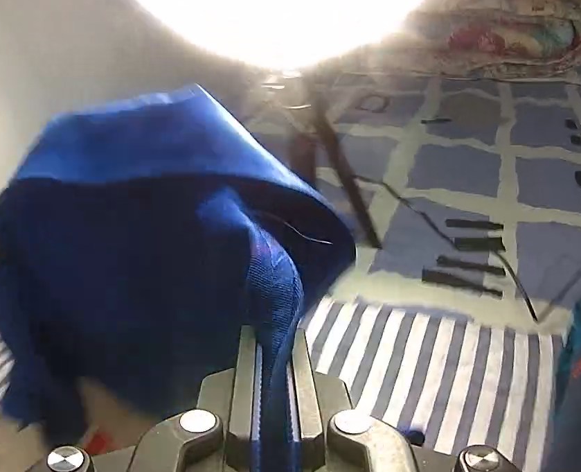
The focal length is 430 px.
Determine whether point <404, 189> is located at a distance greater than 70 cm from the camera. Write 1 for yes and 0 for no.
0
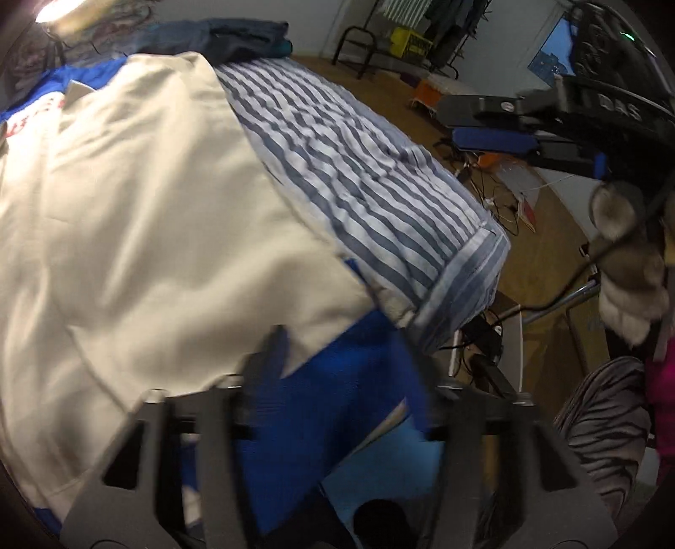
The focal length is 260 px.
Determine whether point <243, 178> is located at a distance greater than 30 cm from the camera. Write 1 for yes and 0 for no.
0
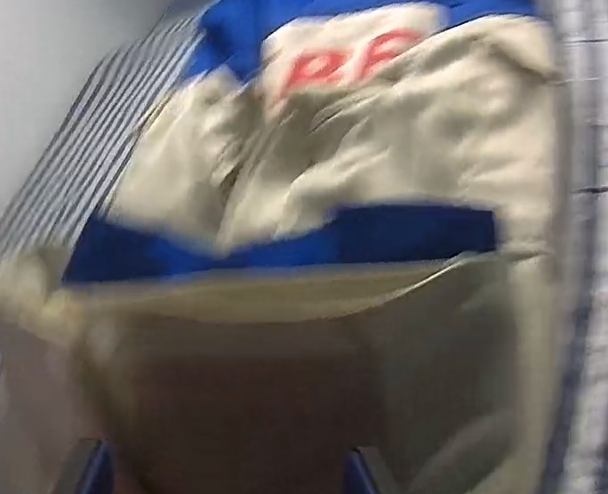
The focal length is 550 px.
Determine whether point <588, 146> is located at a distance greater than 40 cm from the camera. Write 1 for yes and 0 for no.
0
